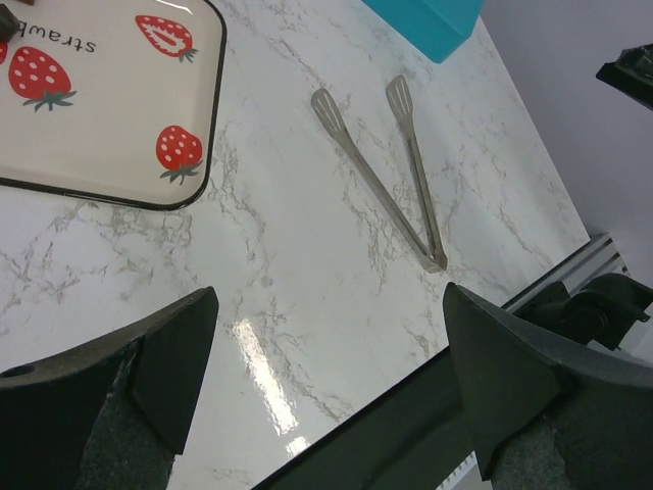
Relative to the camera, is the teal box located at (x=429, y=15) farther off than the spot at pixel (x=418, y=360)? yes
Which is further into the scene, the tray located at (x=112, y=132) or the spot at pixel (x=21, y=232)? the tray located at (x=112, y=132)
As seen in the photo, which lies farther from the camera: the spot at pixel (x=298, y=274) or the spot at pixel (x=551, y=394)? the spot at pixel (x=298, y=274)
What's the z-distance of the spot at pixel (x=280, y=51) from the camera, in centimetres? 50.3 cm
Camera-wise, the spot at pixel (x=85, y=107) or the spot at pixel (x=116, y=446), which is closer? the spot at pixel (x=116, y=446)
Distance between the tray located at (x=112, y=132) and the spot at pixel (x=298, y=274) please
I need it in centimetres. 23.1 cm
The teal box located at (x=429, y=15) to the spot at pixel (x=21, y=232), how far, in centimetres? 56.4 cm
